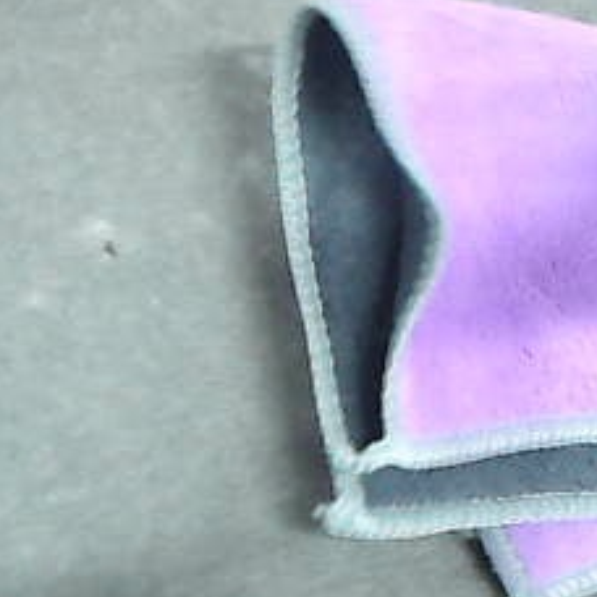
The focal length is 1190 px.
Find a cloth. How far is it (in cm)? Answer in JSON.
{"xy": [553, 354], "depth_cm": 27.0}
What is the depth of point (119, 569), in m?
0.242
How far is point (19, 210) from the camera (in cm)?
26.8
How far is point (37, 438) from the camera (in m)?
0.248
